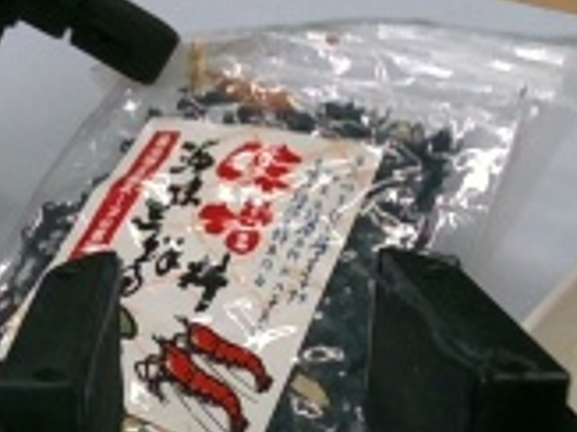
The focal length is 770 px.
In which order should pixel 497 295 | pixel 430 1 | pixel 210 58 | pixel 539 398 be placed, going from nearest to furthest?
1. pixel 539 398
2. pixel 497 295
3. pixel 210 58
4. pixel 430 1

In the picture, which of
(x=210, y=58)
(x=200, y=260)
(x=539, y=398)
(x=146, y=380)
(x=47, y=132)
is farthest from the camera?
(x=47, y=132)

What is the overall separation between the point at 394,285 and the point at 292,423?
143mm

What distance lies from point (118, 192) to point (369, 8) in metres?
0.270

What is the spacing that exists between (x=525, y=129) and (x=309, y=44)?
0.311 ft

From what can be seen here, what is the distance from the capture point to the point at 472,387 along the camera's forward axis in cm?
7.4

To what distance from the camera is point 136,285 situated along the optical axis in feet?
0.860

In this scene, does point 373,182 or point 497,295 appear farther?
point 497,295

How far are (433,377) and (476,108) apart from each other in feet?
0.790

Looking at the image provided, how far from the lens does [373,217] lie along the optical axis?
0.271 meters

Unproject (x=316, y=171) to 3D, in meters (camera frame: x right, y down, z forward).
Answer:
(0.009, -0.016, 0.284)

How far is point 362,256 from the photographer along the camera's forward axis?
0.856 ft

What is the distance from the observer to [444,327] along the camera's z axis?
83mm

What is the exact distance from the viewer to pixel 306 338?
0.243 metres

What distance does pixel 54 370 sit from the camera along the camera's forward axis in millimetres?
71

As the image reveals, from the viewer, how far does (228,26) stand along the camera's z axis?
1.666ft

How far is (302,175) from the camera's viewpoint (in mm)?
283

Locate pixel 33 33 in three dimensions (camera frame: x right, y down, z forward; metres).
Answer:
(-0.178, -0.128, 0.525)

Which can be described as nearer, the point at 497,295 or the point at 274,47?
the point at 497,295

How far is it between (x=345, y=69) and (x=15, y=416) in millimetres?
272

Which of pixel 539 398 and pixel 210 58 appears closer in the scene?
pixel 539 398

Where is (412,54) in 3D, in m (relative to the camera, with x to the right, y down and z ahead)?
(0.049, -0.066, 0.330)

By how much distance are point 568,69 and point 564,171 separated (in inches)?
2.25
